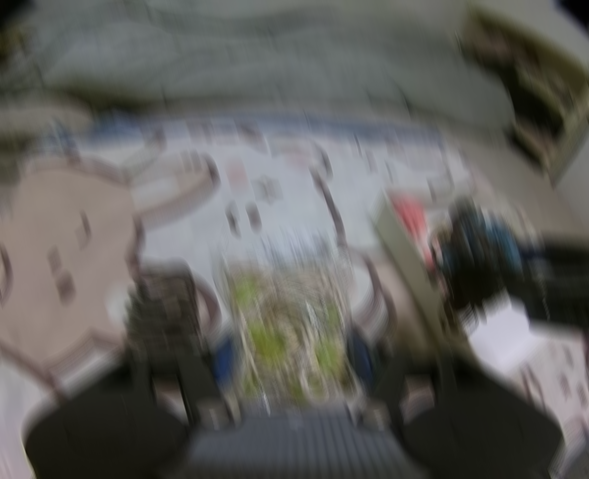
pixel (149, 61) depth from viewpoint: 15 inches.
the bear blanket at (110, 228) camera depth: 11 inches.
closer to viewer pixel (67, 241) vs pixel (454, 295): Pixel (454, 295).
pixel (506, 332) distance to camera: 12 inches.
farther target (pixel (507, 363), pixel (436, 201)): Pixel (436, 201).
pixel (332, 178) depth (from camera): 16 inches.
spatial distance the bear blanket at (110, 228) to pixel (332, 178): 13 inches.
